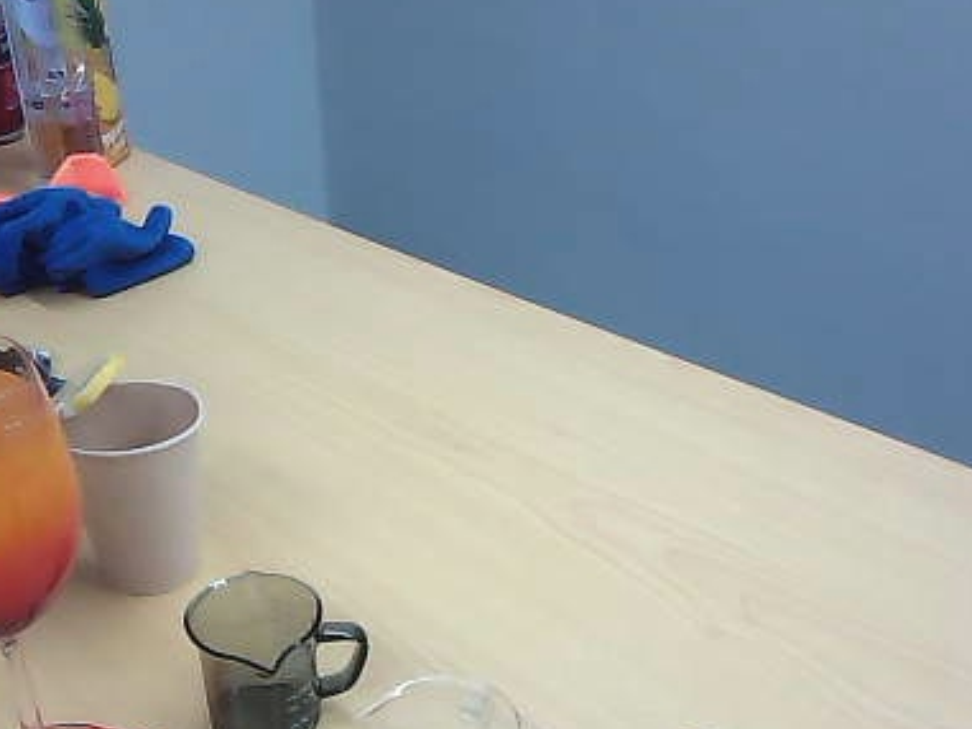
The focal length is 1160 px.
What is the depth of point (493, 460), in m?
0.710
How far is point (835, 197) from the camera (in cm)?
165.7
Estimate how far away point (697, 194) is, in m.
1.834
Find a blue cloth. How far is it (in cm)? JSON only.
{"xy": [72, 238], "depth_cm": 89.2}
